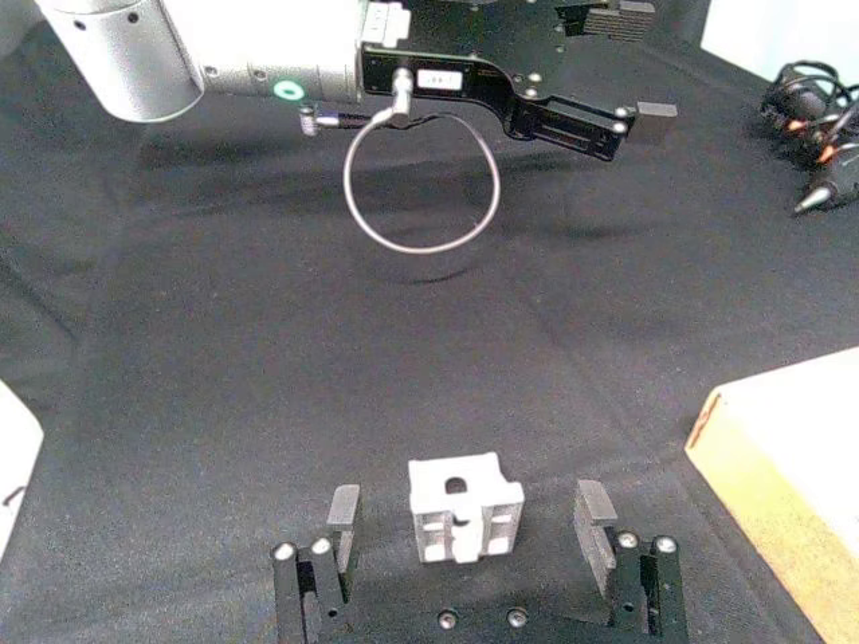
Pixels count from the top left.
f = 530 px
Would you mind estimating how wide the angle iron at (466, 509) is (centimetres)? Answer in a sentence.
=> It measures about 3.5 centimetres.
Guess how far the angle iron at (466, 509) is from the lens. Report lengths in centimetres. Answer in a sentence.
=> The depth is 16.3 centimetres.
